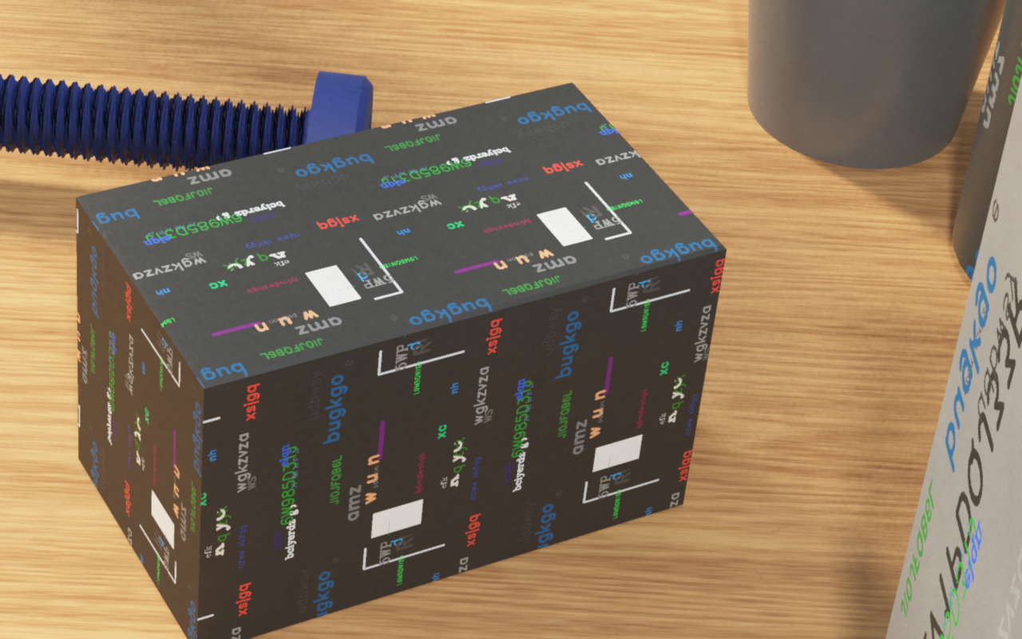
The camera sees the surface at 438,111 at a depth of 75.3 centimeters.
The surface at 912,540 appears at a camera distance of 51.4 centimeters.
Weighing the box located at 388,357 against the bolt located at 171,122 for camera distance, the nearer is the box.
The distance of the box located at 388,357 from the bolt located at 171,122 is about 15.4 centimeters.
